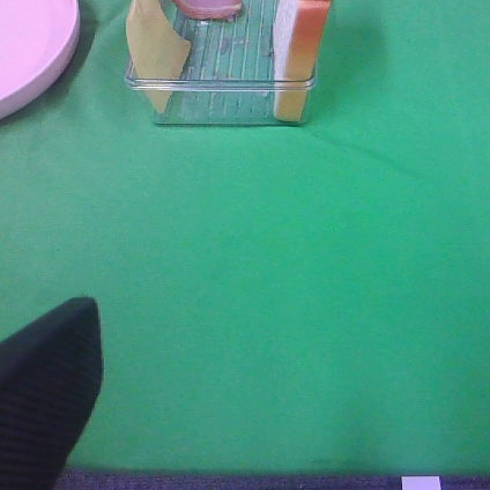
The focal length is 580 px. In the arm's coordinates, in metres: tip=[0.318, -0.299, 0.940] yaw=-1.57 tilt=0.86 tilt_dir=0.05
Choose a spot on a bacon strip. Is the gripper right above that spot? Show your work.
Bacon strip: pixel (202, 0)
Spot straight below the gripper: (328, 443)
Offset right in the picture ≈ -0.105 m
Offset up in the picture ≈ 0.358 m
Picture right, in the arm's axes = (cos(yaw), sin(yaw)) = (cos(-1.57), sin(-1.57)) = (0.001, -1.000)
Picture up, in the arm's axes = (-sin(yaw), cos(yaw)) = (1.000, 0.001)
Move = offset right × picture right + offset up × picture up = -0.105 × (0.001, -1.000) + 0.358 × (1.000, 0.001) = (0.358, 0.105) m
Target = tip + move = (0.318, -0.299) + (0.358, 0.105) = (0.676, -0.194) m
Distance to move = √(0.358² + 0.105²) = 0.373 m
Lined up (within 0.02 m)? 0.373 ≥ 0.02, so no
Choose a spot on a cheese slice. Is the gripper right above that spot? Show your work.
Cheese slice: pixel (158, 51)
Spot straight below the gripper: (328, 443)
Offset right in the picture ≈ -0.123 m
Offset up in the picture ≈ 0.270 m
Picture right, in the arm's axes = (cos(yaw), sin(yaw)) = (cos(-1.57), sin(-1.57)) = (0.001, -1.000)
Picture up, in the arm's axes = (-sin(yaw), cos(yaw)) = (1.000, 0.001)
Move = offset right × picture right + offset up × picture up = -0.123 × (0.001, -1.000) + 0.270 × (1.000, 0.001) = (0.270, 0.123) m
Target = tip + move = (0.318, -0.299) + (0.270, 0.123) = (0.588, -0.176) m
Distance to move = √(0.270² + 0.123²) = 0.297 m
Lined up (within 0.02 m)? 0.297 ≥ 0.02, so no
